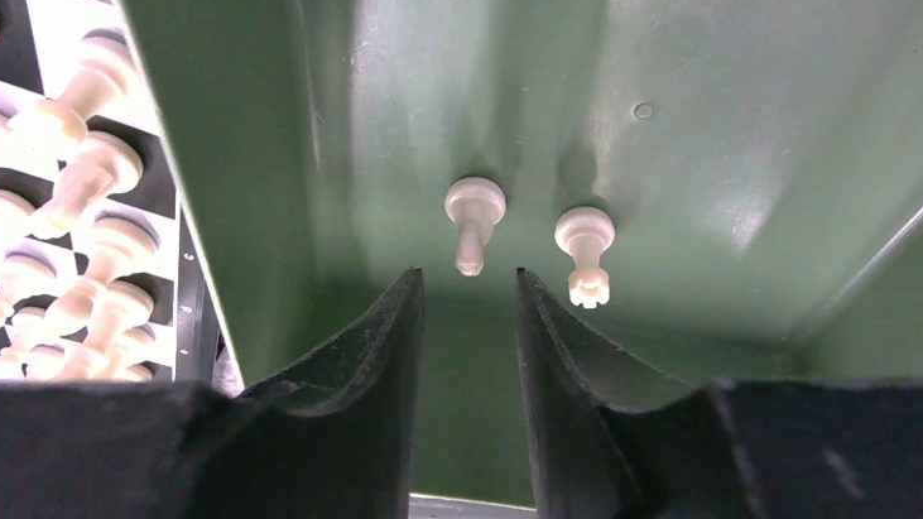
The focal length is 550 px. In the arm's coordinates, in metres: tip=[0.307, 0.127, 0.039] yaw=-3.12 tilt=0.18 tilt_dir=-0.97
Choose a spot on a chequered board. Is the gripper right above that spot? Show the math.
Chequered board: pixel (48, 14)
Where the gripper would land: (477, 217)
Error right in the picture ≈ -0.092 m
Error up in the picture ≈ 0.069 m
Picture right, in the arm's axes = (cos(yaw), sin(yaw)) = (cos(-3.12), sin(-3.12)) = (-1.000, -0.022)
Picture up, in the arm's axes = (-sin(yaw), cos(yaw)) = (0.022, -1.000)
Move = error right * picture right + error up * picture up = -0.092 * (-1.000, -0.022) + 0.069 * (0.022, -1.000) = (0.094, -0.067) m
Goal = tip + move = (0.307, 0.127) + (0.094, -0.067) = (0.401, 0.060) m
Distance to move = sqrt(0.094^2 + (-0.067)^2) = 0.115 m
Lined up (within 0.02 m)? 0.115 >= 0.02, so no
